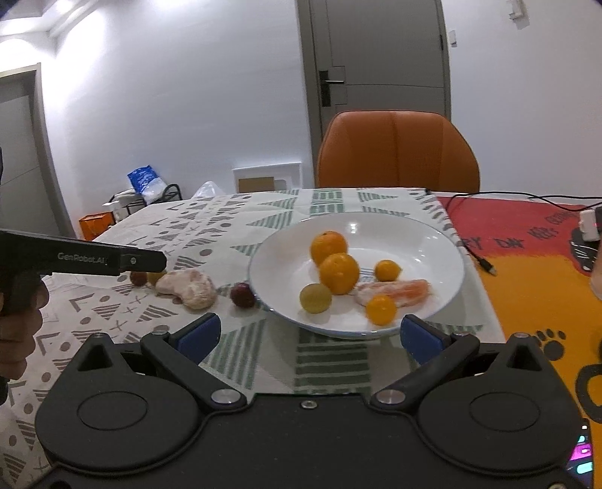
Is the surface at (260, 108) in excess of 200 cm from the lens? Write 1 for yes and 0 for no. 0
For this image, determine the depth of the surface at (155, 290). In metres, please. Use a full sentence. Along the camera's viewing axis, the surface at (155, 290) is 0.310 m out.
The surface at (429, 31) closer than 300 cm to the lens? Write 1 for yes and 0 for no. 1
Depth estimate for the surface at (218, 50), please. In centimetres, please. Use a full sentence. The surface at (218, 50) has a depth from the camera of 143.4 cm.
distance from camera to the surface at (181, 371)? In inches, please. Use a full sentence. From the lens, the surface at (181, 371) is about 2.5 in away.
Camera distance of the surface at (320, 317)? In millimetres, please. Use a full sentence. From the viewpoint of this photo, the surface at (320, 317) is 243 mm away.
